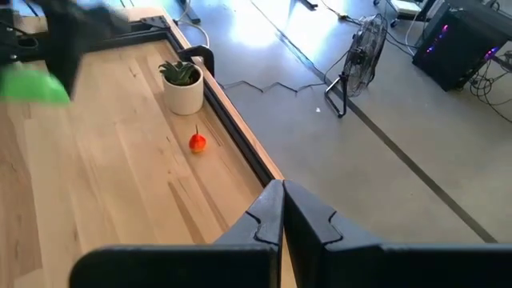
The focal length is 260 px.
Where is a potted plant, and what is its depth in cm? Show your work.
Pixel: (182, 74)
Edges: (180, 61), (183, 114)
Size in the image = sqrt((183 - 180)^2 + (114 - 61)^2) = 53 px
True size: about 10.2 cm
Depth = focal length * true size / size in the image = 260 * 10.2 / 53 = 50.0 cm
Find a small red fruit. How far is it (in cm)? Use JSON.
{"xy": [198, 140], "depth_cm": 46.1}
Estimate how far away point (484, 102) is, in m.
2.311
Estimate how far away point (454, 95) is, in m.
2.298
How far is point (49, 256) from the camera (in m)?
0.338
